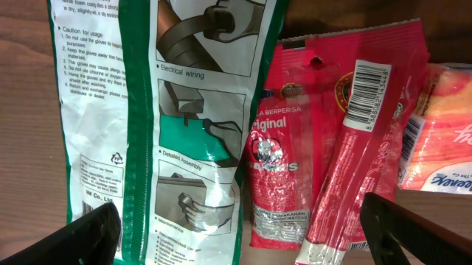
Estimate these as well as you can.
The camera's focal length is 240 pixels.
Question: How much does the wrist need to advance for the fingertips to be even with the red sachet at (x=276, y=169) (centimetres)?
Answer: It's 5.2 centimetres.

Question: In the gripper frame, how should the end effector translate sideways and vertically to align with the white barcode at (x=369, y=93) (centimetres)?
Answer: Aligning the claw with the white barcode at (x=369, y=93) in the tool frame takes 6.6 centimetres right and 4.0 centimetres up.

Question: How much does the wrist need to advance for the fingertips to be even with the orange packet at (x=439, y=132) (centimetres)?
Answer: It's 4.5 centimetres.

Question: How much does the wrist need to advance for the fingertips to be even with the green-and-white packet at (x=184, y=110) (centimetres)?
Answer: It's 4.3 centimetres.

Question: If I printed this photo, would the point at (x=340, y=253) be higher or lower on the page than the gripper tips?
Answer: The point at (x=340, y=253) is lower in the photo.

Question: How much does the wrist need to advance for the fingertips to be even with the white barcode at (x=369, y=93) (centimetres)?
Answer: It's 4.2 centimetres.

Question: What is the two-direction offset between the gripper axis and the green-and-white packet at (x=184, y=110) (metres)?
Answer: It's 0.025 metres left and 0.030 metres up in the gripper's frame.

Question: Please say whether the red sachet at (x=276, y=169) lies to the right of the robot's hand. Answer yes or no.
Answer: yes

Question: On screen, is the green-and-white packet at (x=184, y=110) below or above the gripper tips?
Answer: The green-and-white packet at (x=184, y=110) appears above the gripper tips in the picture.

